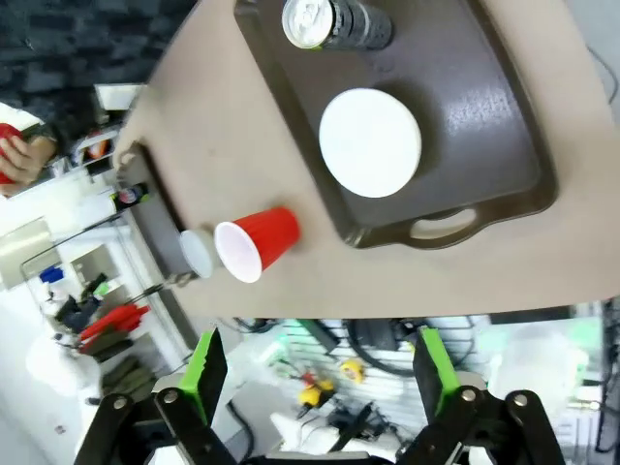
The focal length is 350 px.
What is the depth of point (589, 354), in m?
0.425
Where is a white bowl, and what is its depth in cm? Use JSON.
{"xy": [369, 133], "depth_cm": 33.6}
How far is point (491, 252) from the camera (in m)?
0.363
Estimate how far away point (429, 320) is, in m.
0.642
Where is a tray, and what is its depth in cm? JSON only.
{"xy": [447, 67], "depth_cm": 30.5}
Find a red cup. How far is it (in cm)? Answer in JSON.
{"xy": [250, 242], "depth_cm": 47.4}
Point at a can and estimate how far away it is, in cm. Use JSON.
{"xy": [336, 24], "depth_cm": 24.8}
